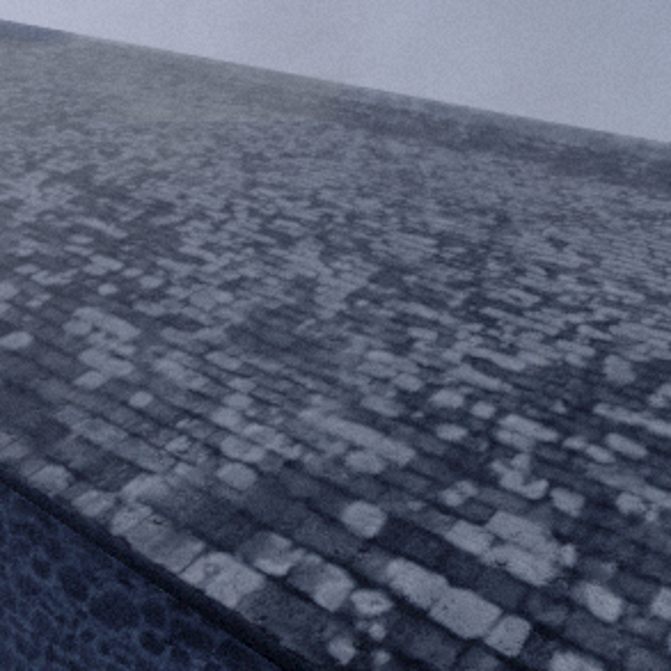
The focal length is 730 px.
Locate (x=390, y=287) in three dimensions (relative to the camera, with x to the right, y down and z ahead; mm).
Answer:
(660, -543, 8289)

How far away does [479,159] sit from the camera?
1130cm

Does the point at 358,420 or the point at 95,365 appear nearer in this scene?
the point at 358,420

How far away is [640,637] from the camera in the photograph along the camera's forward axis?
434 cm

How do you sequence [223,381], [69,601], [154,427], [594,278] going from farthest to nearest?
1. [594,278]
2. [223,381]
3. [154,427]
4. [69,601]

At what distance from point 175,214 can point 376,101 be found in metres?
4.91

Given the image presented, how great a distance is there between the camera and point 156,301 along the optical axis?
8473mm

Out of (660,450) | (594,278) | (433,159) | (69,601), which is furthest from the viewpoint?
(433,159)

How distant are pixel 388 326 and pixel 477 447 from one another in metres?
2.07

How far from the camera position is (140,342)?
7828mm

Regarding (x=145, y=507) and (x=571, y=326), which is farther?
(x=571, y=326)

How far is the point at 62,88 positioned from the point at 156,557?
41.3 feet

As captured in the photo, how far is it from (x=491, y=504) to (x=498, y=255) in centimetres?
405

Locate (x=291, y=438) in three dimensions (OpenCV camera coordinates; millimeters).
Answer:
(-327, 871, 6327)

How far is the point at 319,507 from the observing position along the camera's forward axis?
5.64m

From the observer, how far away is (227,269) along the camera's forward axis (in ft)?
29.4

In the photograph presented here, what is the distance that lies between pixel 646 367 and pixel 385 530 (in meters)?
3.00

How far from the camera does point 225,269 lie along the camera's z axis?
8.96m

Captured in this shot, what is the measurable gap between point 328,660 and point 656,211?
7.29 metres

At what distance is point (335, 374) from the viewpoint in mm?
7022

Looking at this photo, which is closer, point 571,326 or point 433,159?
point 571,326

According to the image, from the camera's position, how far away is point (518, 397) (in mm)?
6379

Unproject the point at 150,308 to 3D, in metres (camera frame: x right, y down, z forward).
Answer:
(-1.93, -0.29, 8.37)
